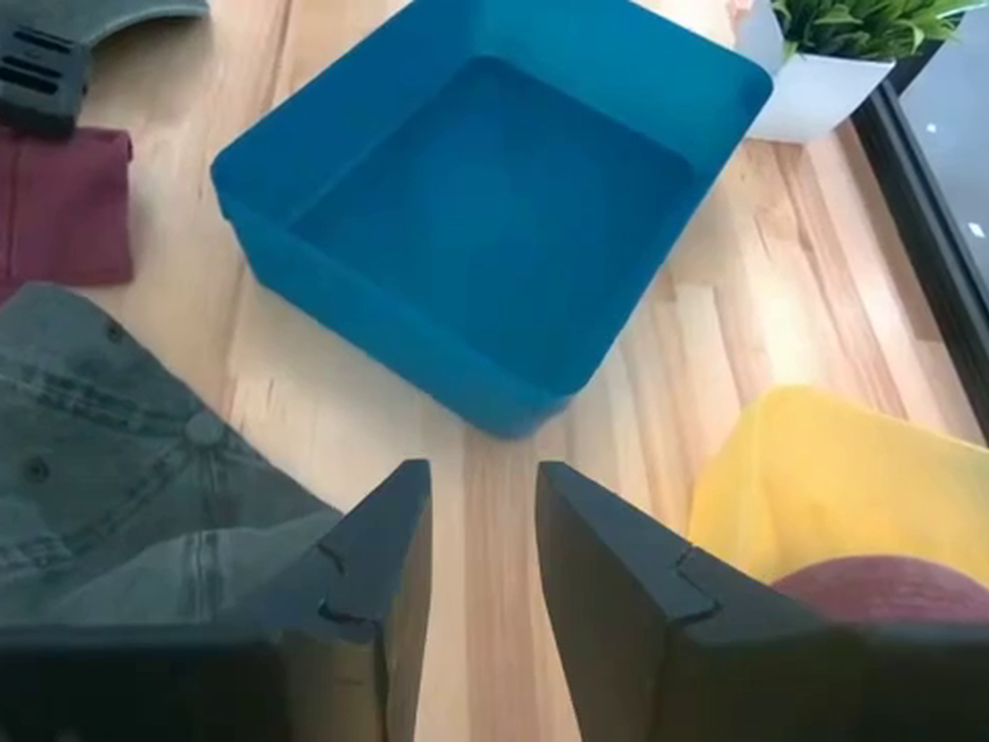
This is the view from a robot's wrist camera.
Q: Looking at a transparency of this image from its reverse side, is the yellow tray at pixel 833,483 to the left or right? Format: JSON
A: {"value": "left"}
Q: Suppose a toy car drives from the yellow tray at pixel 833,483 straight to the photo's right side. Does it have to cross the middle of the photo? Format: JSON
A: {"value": "no"}
